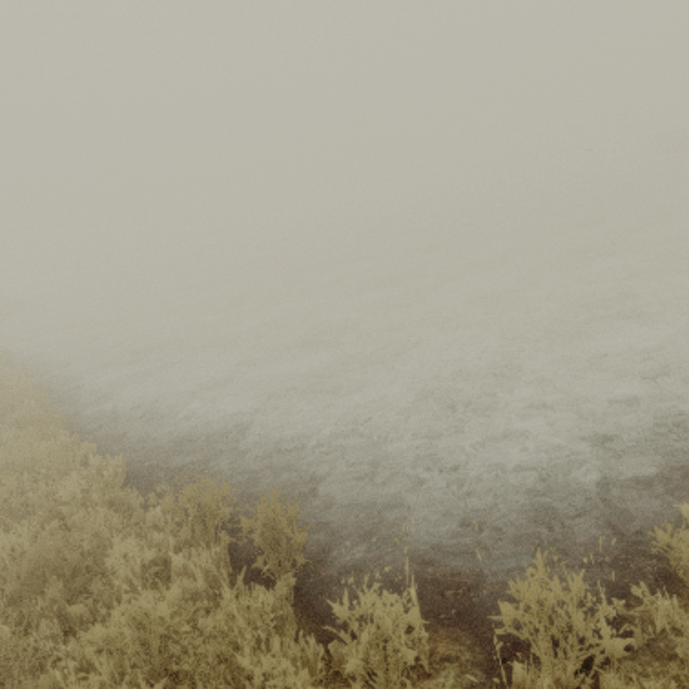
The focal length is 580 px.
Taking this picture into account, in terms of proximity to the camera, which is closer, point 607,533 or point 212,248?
point 607,533

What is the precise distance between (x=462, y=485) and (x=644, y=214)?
19144 mm

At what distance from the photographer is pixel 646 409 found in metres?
6.76

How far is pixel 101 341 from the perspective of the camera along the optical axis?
17.0 meters

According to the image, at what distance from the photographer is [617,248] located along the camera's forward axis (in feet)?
55.0

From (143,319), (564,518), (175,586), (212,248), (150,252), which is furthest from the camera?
(150,252)

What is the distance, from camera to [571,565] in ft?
14.8

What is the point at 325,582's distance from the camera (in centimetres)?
469

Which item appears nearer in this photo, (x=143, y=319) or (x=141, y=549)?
(x=141, y=549)

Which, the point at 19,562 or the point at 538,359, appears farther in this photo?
the point at 538,359

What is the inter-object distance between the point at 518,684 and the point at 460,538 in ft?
5.64

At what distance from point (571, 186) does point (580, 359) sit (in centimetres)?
2991

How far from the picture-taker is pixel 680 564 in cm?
375

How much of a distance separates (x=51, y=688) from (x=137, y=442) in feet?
16.3

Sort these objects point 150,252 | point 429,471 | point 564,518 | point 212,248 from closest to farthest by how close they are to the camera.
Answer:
1. point 564,518
2. point 429,471
3. point 212,248
4. point 150,252

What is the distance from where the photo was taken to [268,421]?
8.27 meters

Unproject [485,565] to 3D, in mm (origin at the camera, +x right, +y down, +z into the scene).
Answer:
(1018, 1637, 4637)

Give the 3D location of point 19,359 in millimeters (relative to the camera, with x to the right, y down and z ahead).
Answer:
(-9837, 461, 16527)

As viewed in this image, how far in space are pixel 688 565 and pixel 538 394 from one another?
13.1ft

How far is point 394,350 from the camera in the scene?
35.4 ft
